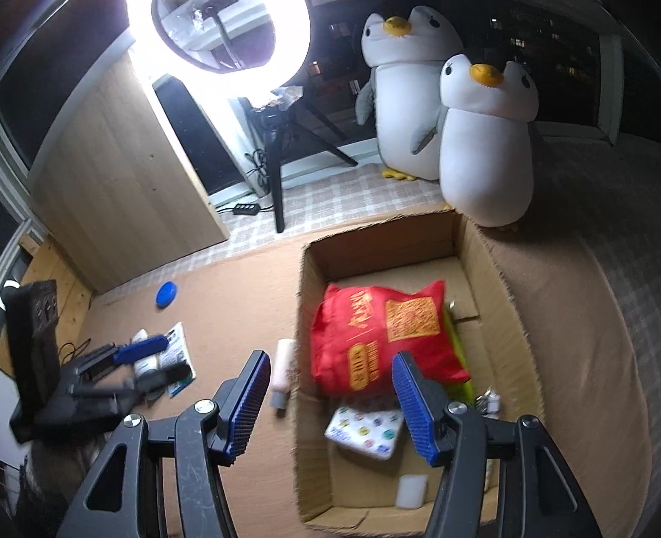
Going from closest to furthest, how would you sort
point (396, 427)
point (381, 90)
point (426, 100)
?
1. point (396, 427)
2. point (426, 100)
3. point (381, 90)

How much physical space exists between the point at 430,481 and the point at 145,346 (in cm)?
28.1

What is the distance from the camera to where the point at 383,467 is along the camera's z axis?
16.8cm

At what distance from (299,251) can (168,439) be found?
0.32 metres

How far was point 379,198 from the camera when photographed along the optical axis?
384 millimetres

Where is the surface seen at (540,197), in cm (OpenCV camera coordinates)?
(30.9, -11.3, 28.4)

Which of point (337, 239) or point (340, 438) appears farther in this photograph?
point (337, 239)

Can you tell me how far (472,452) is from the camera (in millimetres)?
49

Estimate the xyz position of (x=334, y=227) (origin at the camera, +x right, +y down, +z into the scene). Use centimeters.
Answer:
(0.6, -5.9, 36.7)

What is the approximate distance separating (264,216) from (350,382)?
35.8cm

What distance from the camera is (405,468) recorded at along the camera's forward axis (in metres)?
0.16

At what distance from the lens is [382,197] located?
383 mm

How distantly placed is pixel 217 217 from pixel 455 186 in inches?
14.91

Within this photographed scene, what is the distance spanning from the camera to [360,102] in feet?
1.19

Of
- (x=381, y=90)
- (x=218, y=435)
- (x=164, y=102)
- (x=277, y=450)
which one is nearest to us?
(x=218, y=435)

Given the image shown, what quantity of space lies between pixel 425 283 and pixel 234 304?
0.25m

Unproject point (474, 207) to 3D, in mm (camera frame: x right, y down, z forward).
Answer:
(157, -70, 251)

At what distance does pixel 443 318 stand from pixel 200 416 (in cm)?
17.3

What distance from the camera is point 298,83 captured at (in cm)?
34.3

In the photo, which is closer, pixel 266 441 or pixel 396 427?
pixel 396 427

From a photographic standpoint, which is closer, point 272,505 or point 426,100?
point 272,505

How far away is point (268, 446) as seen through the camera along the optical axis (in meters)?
0.21

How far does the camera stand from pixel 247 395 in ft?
0.27
